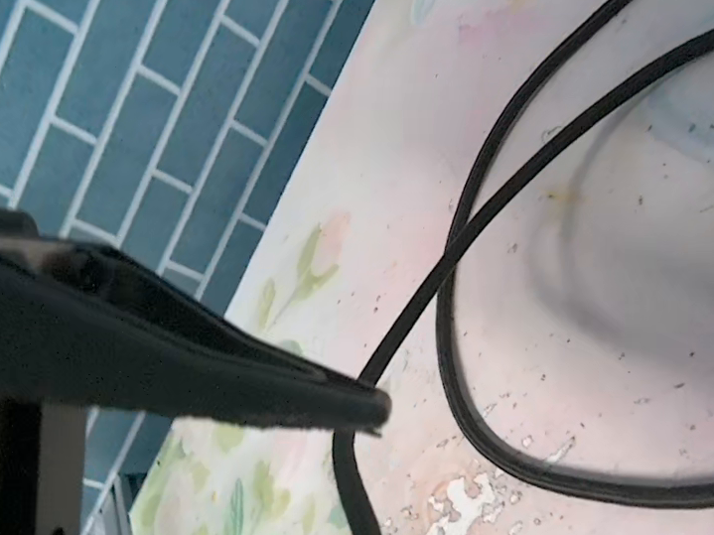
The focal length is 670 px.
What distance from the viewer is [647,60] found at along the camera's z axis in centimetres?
28.7

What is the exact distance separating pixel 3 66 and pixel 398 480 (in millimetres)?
406

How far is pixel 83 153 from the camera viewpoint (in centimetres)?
54.2

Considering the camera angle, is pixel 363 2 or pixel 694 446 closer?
pixel 694 446

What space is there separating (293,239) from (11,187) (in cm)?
22.5

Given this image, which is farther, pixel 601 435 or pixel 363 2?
pixel 363 2

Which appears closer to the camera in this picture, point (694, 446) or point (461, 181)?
point (694, 446)

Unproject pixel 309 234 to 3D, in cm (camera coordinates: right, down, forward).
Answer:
(-3.3, -1.8, 48.5)

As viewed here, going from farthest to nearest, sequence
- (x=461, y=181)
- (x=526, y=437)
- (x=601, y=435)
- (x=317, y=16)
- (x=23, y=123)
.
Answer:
(x=317, y=16)
(x=23, y=123)
(x=461, y=181)
(x=526, y=437)
(x=601, y=435)

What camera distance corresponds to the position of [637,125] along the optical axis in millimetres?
278

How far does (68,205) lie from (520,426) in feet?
1.391

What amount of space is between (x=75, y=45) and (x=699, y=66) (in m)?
0.430

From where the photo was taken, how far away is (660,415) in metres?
0.220

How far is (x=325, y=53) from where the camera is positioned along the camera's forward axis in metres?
0.600

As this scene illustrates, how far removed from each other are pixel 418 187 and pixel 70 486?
28.5 centimetres

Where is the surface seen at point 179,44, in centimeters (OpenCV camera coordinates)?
(-13.9, -16.0, 54.9)

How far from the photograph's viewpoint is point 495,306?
30.4 centimetres

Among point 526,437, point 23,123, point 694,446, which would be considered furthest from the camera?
point 23,123

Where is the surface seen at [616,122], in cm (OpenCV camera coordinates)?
(10.8, -5.4, 28.7)

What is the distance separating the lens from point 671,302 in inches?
9.20

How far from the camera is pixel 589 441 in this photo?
237 millimetres

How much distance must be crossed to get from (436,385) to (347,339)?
0.295 feet

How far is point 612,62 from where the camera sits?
0.304 meters
